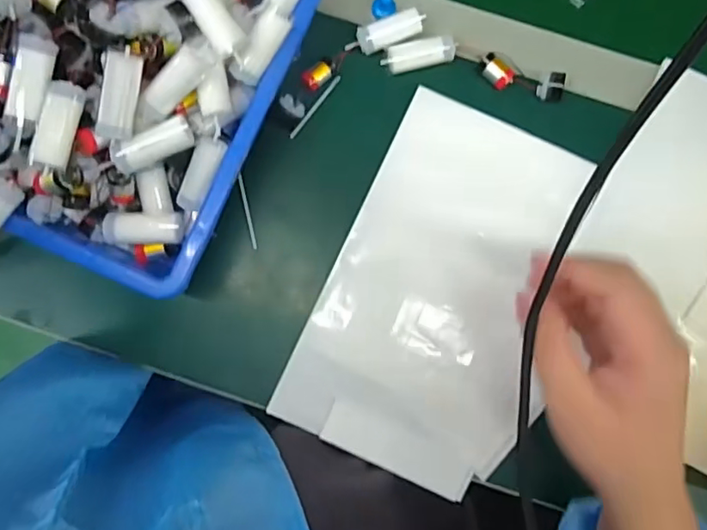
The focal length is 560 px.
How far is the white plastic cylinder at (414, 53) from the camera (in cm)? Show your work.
Opposite edges: (380, 63), (455, 45)
Real span: about 5.7 cm
Span in pixels = sqrt((455 - 380)^2 + (63 - 45)^2) = 77 px
Depth = focal length * real span / span in pixels = 560 * 5.7 / 77 = 41.5 cm
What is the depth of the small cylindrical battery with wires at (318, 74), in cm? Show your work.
Opposite edges: (304, 86), (333, 63)
Real span: about 2.8 cm
Span in pixels = sqrt((333 - 304)^2 + (86 - 63)^2) = 37 px
Depth = focal length * real span / span in pixels = 560 * 2.8 / 37 = 42.4 cm
